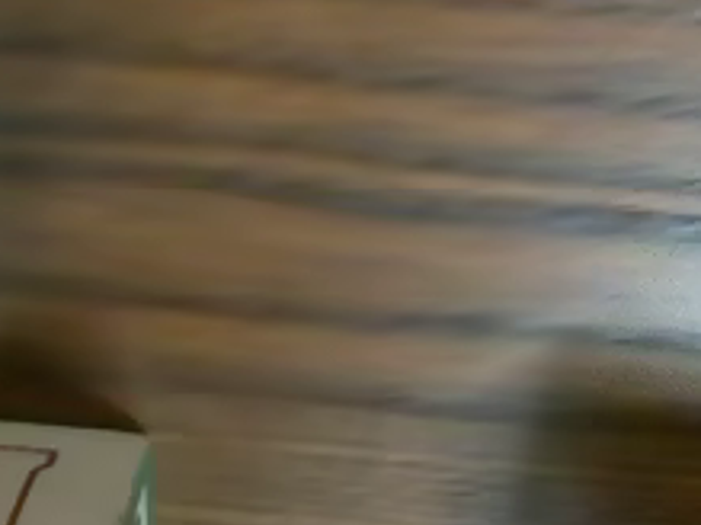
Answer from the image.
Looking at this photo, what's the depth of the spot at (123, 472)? 95 mm
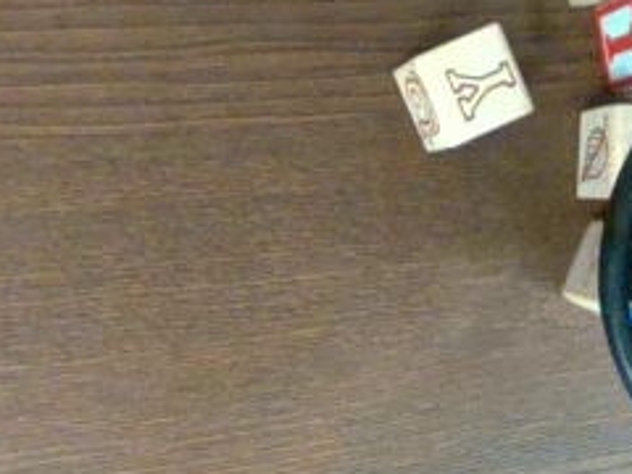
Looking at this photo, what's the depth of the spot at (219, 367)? 290 mm
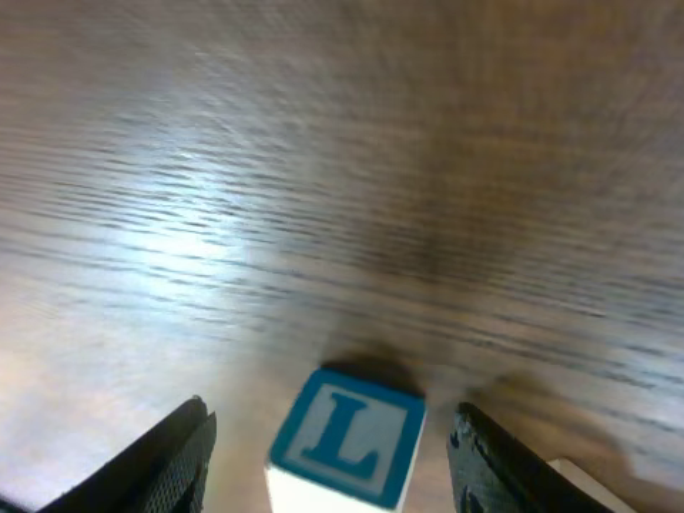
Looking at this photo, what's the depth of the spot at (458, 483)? 91 mm
